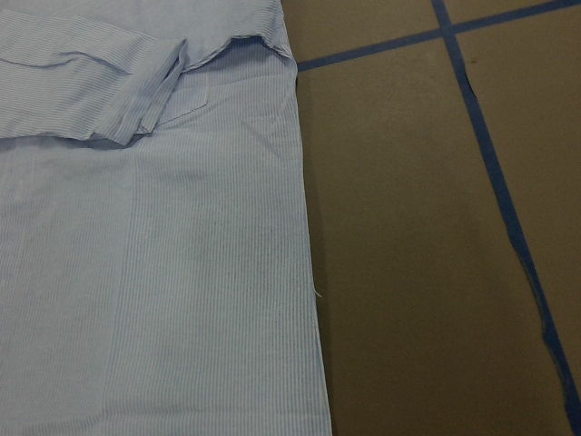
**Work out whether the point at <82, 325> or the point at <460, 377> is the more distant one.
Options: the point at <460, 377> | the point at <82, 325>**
the point at <82, 325>

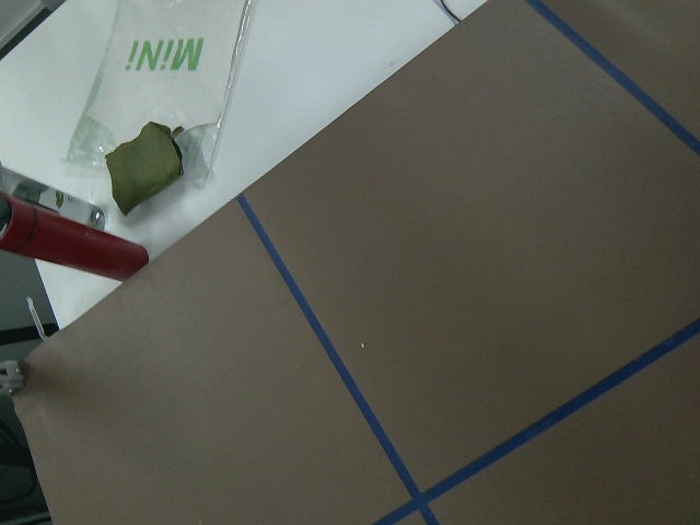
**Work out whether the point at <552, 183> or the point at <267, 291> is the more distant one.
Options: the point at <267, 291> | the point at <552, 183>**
the point at <267, 291>

